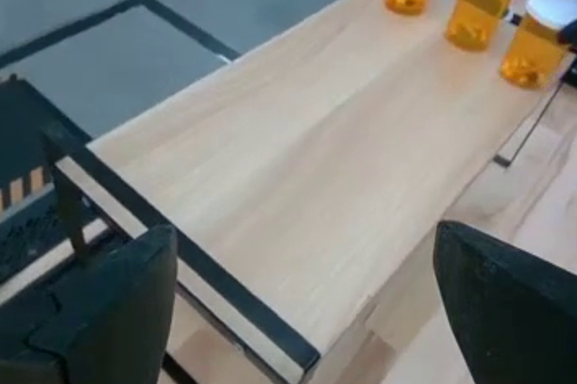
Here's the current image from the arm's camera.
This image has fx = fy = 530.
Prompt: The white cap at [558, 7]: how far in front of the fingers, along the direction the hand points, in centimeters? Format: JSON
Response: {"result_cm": 31}

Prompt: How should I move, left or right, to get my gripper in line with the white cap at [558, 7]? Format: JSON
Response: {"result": "right"}

